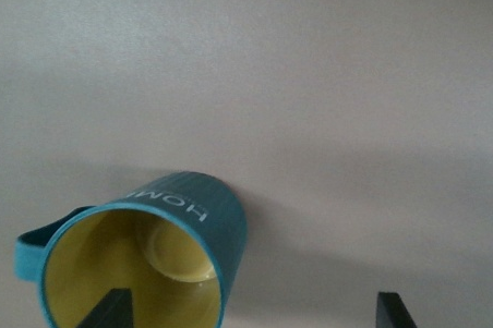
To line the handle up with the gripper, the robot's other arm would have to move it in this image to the right.
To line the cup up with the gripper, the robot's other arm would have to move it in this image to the right.
